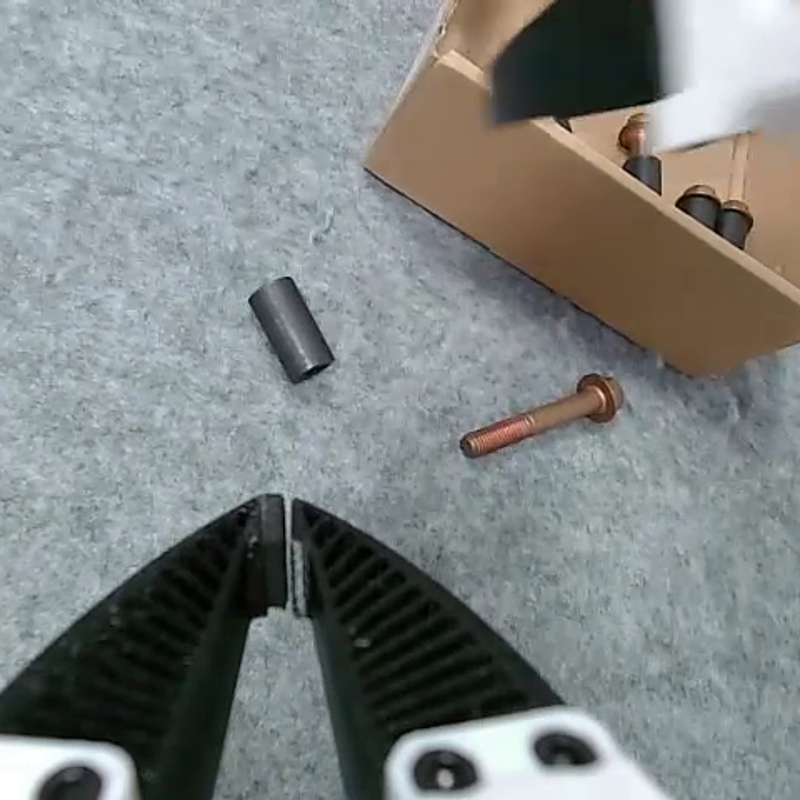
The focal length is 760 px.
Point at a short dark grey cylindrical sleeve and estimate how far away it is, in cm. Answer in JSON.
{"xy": [289, 327], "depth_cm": 25.3}
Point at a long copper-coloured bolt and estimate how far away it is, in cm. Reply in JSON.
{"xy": [539, 422], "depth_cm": 27.8}
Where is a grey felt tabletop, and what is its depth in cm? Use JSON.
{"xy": [4, 250], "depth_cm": 24.7}
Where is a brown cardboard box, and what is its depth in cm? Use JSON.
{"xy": [589, 234], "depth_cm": 27.6}
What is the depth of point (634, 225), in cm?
26.5
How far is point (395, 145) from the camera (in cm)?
27.7
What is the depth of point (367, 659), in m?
0.10
